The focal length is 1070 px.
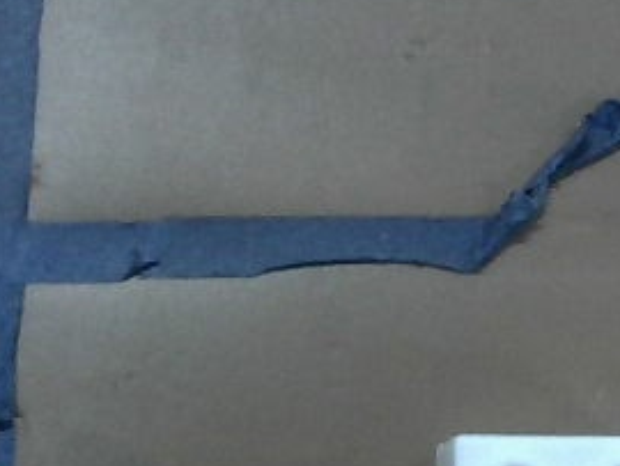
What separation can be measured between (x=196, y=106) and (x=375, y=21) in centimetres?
3.4

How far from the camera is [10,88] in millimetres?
182

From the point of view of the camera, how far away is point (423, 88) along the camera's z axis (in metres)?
0.183

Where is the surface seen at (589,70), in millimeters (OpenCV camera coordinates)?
(49, -29, 184)

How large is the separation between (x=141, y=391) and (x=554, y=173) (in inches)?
2.99

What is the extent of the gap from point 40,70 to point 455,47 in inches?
2.75

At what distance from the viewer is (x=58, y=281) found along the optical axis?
0.173 m

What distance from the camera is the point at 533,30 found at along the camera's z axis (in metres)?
0.186

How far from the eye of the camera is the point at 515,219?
0.174 metres

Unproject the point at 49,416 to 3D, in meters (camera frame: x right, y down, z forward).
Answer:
(-0.039, 0.028, 0.168)

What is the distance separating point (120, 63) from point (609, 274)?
0.089 metres

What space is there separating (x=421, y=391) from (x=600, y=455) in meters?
0.032

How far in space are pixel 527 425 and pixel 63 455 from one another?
0.234 ft

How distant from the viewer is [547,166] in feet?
0.580

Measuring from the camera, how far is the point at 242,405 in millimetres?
168

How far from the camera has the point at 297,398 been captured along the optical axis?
168 millimetres

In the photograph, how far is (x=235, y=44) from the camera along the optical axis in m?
0.185

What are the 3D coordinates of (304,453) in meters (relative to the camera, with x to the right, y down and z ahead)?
(-0.001, 0.034, 0.166)
